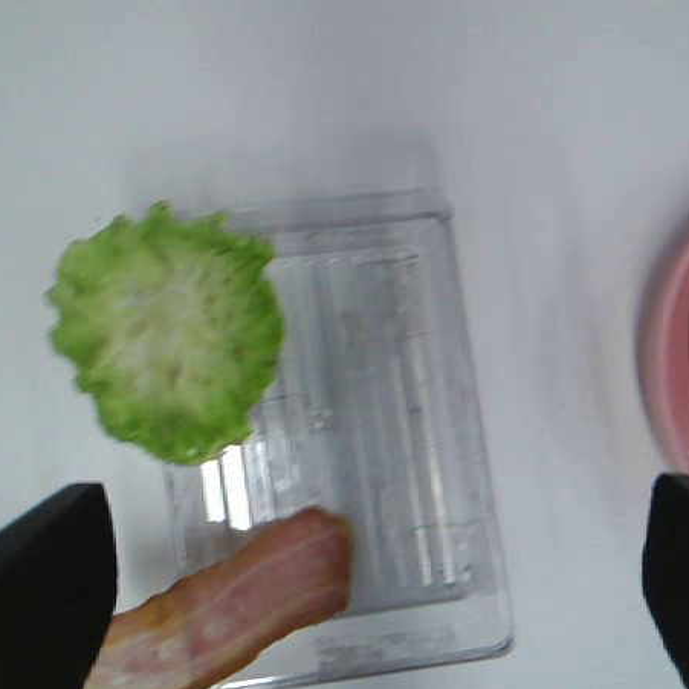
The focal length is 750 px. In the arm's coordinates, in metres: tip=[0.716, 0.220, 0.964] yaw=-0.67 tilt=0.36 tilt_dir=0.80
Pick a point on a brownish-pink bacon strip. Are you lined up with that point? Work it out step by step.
Brownish-pink bacon strip: at (196, 633)
Where the gripper would land: (348, 396)
Offset right in the picture ≈ -0.058 m
Offset up in the picture ≈ -0.088 m
Picture right, in the arm's axes = (cos(yaw), sin(yaw)) = (cos(-0.67), sin(-0.67)) = (0.784, -0.621)
Picture up, in the arm's axes = (-sin(yaw), cos(yaw)) = (0.621, 0.784)
Move = offset right · picture right + offset up · picture up = -0.058 · (0.784, -0.621) + (-0.088) · (0.621, 0.784) = (-0.100, -0.033) m
Goal = tip + move = (0.716, 0.220) + (-0.100, -0.033) = (0.616, 0.187) m
Distance to move = √((-0.100)² + (-0.033)²) = 0.105 m
Lined up (within 0.02 m)? 0.105 ≥ 0.02, so no
